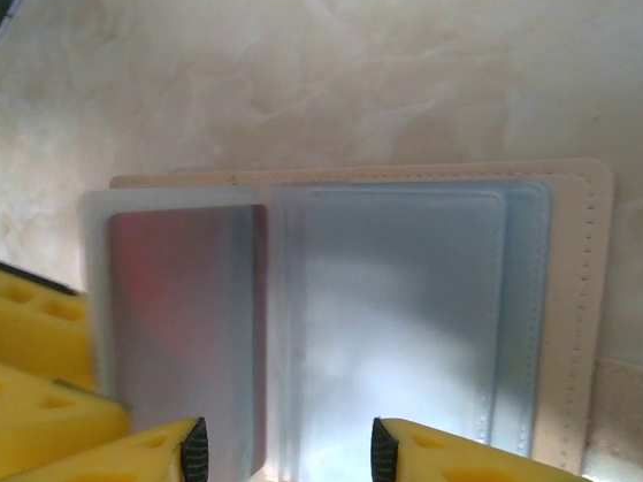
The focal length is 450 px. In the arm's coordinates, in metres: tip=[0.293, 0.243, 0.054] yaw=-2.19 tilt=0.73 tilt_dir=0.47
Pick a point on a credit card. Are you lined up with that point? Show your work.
Credit card: at (182, 334)
Where the gripper would land if lowered vertically: (375, 384)
Gap right in the image ≈ -0.034 m
Gap up in the image ≈ 0.016 m
Image right, in the arm's axes = (cos(yaw), sin(yaw)) = (cos(-2.19), sin(-2.19)) = (-0.580, -0.814)
Image up, in the arm's axes = (-sin(yaw), cos(yaw)) = (0.814, -0.580)
Move = gap right * image right + gap up * image up = -0.034 * (-0.580, -0.814) + 0.016 * (0.814, -0.580) = (0.033, 0.018) m
New position = tip + move = (0.293, 0.243) + (0.033, 0.018) = (0.326, 0.261) m
Distance to move = sqrt(0.033^2 + 0.018^2) = 0.038 m
Lined up (within 0.02 m)? 0.038 >= 0.02, so no
